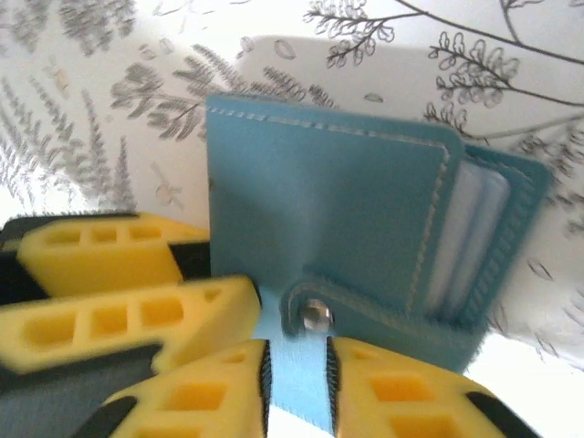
Q: hey which is further back, point column 485, row 82 or point column 58, row 163
[1] point column 58, row 163
[2] point column 485, row 82
A: 1
Q: Depth of point column 441, row 204 from the viewer?
[1] 2.9 in
[2] 5.4 in
A: 1
Q: Which sits further from the lens, point column 188, row 66 or point column 207, row 325?
[1] point column 207, row 325
[2] point column 188, row 66
A: 2
Q: How far is the snap strap near column 315, row 315 from where the picture was taken?
[1] 1.8 in
[2] 3.8 in
[3] 17.0 in
[4] 8.0 in
A: 2
Q: Roughly how far is point column 58, row 163 from point column 188, row 66 in the actual scene?
[1] 4.5 in
[2] 9.4 in
[3] 2.1 in
[4] 19.8 in
A: 1
Q: Work out how far point column 159, row 72 is from the camera's viewpoint.
[1] 8.6 in
[2] 1.7 in
[3] 2.9 in
[4] 5.0 in
A: 4
Q: At what distance from the camera does point column 160, row 210 appear?
[1] 6.1 in
[2] 2.9 in
A: 1
